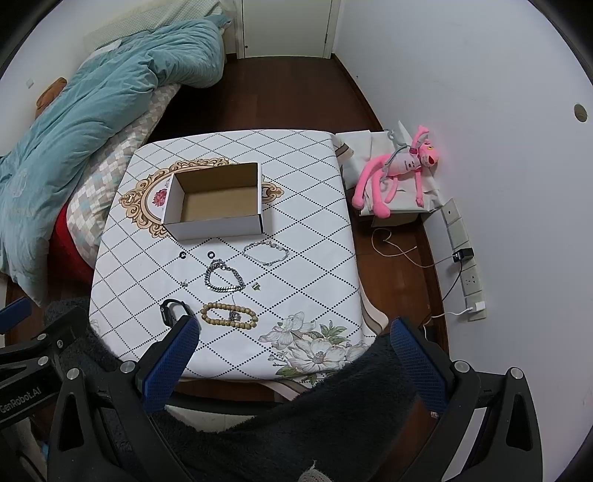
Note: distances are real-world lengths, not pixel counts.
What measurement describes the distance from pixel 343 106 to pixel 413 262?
1153 millimetres

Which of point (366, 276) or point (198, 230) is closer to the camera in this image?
point (198, 230)

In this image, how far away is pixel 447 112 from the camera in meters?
0.580

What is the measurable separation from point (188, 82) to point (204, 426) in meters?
1.288

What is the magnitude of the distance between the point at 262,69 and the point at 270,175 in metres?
1.774

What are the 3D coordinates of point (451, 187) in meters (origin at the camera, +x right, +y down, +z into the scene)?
(0.571, -0.235, 0.667)

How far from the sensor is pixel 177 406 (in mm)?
315

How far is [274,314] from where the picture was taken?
376 mm

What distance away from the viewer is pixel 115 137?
495 millimetres

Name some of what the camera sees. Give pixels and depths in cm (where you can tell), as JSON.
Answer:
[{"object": "wooden bead bracelet", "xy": [229, 315]}, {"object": "empty white cardboard box", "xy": [217, 198], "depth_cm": 45.0}, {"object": "pink plush toy", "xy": [397, 174], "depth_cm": 81.4}, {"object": "thin silver bracelet", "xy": [267, 252]}, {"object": "thick silver chain bracelet", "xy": [223, 277]}, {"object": "black band", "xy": [171, 309]}]

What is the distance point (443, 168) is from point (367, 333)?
2.310ft

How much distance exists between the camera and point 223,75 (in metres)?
1.459

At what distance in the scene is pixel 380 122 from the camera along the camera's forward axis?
1.133 meters

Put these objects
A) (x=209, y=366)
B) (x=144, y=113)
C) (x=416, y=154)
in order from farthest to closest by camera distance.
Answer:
(x=416, y=154), (x=144, y=113), (x=209, y=366)

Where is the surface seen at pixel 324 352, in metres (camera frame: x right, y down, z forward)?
(0.049, 0.169, 0.356)

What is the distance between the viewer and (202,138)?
524 millimetres

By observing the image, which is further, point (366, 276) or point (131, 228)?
point (366, 276)

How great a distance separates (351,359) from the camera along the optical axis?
35.5 cm
